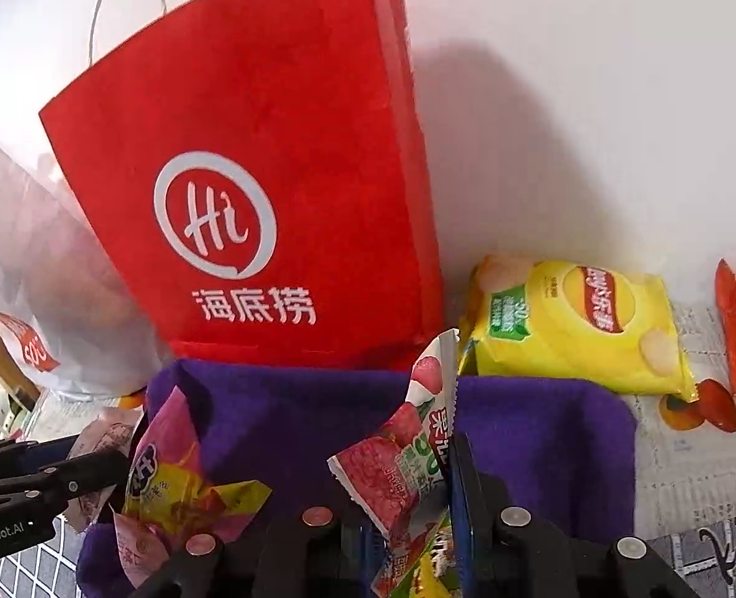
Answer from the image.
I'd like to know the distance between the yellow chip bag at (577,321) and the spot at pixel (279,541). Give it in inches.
approximately 9.3 inches
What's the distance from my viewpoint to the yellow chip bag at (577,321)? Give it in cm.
approximately 23.4 centimeters
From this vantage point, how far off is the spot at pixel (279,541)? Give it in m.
approximately 0.065 meters
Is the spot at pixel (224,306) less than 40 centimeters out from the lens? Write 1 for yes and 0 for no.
1
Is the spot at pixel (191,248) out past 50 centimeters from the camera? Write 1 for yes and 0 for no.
0
